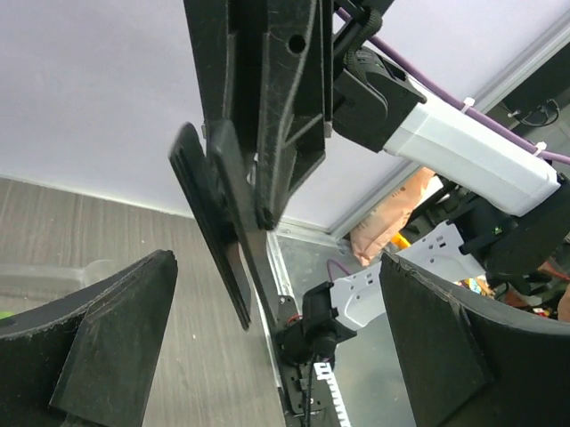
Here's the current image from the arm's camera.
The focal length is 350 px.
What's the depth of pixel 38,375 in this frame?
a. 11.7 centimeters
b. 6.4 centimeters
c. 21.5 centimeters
b
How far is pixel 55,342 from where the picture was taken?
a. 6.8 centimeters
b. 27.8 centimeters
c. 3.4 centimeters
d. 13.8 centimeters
a
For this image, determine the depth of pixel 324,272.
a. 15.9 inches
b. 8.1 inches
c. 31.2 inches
c
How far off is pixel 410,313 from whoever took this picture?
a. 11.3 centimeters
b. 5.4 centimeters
a
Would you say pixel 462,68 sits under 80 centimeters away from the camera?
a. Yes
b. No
a
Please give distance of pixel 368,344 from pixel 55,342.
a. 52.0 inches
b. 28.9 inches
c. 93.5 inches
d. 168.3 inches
b
